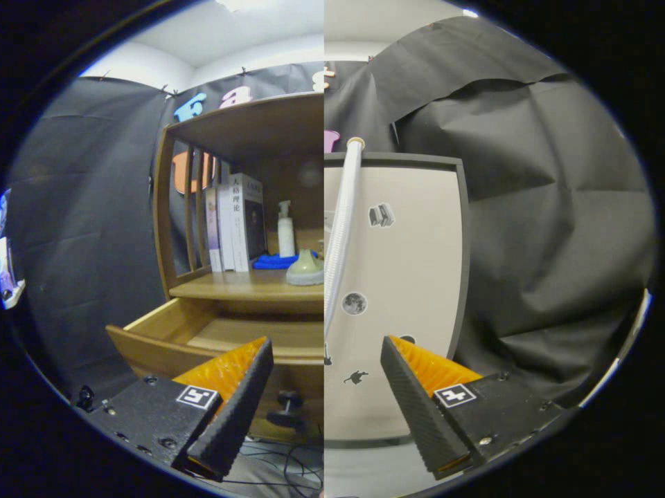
By my estimate, the spot at pixel <266, 111> is 13 inches from the camera.
The z-distance from the camera to the spot at pixel <318, 118> is 15 inches.
The camera is separated from the spot at pixel <182, 290> by 13 inches.
The spot at pixel <264, 129> appears at a camera distance of 16 inches.
The camera depth at the spot at pixel <142, 252> is 33 inches.
The distance between the lens and the spot at pixel <426, 375> is 3 inches.
The camera depth at the spot at pixel <311, 135> is 19 inches.
The spot at pixel <426, 375> lies at a distance from the spot at pixel <318, 118> of about 20 inches.
